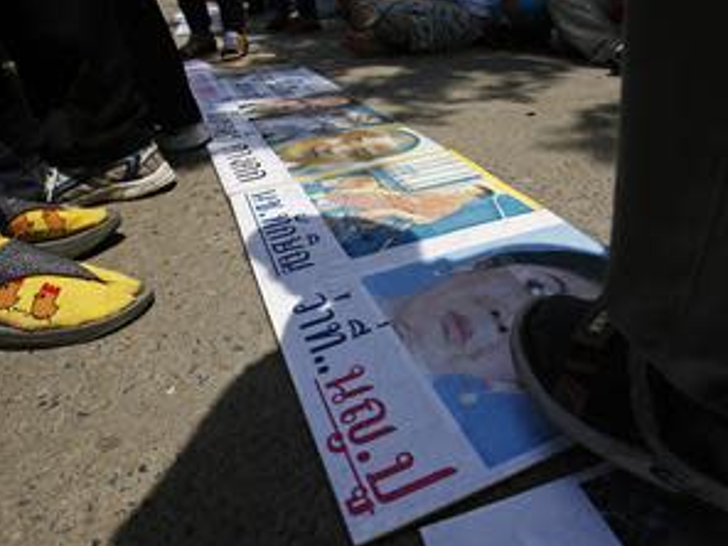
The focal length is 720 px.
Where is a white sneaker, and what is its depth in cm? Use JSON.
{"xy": [111, 180], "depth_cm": 120.3}
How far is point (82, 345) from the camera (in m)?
0.83
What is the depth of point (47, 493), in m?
0.66
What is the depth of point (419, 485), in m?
0.64
